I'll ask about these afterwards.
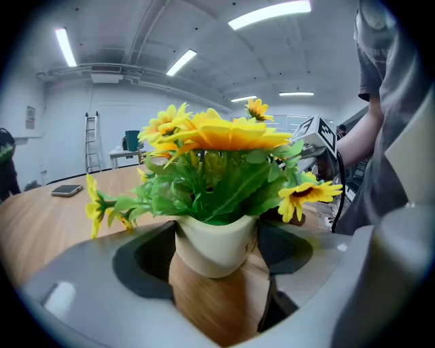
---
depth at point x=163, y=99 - 3.14 meters.
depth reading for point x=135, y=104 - 2.51 meters.
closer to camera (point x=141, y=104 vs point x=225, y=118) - Point x=141, y=104.
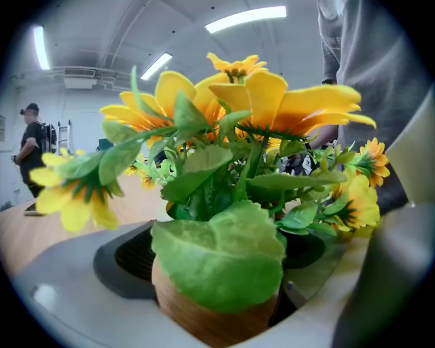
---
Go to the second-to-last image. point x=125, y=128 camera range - 2.52 meters.
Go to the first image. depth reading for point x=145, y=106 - 2.79 meters.
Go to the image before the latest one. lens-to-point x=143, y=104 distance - 2.71 meters.
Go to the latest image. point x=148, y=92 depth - 2.68 meters.
